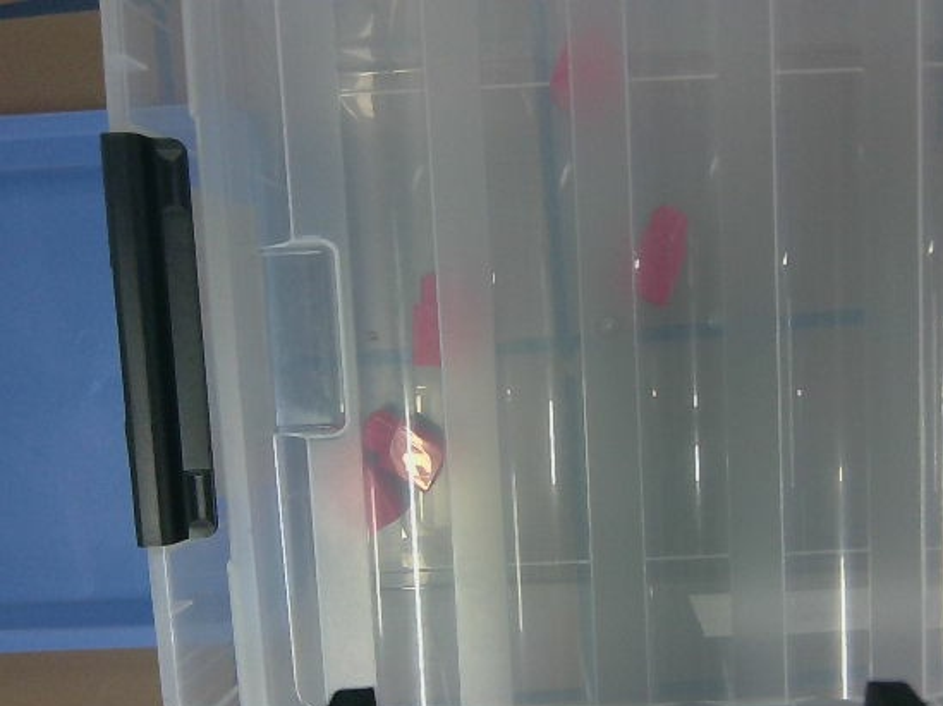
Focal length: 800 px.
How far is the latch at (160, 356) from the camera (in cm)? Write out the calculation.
Physical size ≈ 17.0 cm
Endpoints: (142, 135), (176, 544)
Apparent size = √((176 − 142)² + (544 − 135)²) = 410 px
Distance = focal length × physical size / apparent size = 800 × 17.0 / 410 = 33.2 cm
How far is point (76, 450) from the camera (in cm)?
51.1
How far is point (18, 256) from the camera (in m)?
0.497
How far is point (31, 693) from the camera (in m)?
0.520
